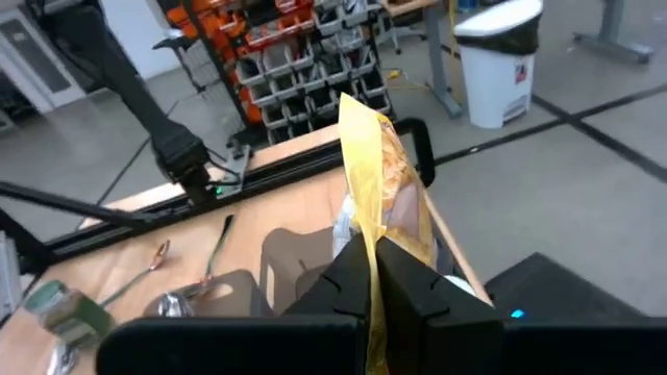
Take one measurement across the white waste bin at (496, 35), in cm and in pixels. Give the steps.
Physical size ~ 38.8 cm
Edges: (462, 64), (533, 64)
Apparent size = 533 - 462 = 71 px
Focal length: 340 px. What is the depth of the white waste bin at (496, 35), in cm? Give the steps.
Distance from the camera = focal length * physical size / apparent size = 340 * 38.8 / 71 = 185.8 cm
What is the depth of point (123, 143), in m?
4.016
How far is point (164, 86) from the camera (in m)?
5.260
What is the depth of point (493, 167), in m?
1.807
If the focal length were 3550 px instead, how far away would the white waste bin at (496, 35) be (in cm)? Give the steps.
Distance from the camera = focal length * physical size / apparent size = 3550 * 38.8 / 71 = 1940.0 cm
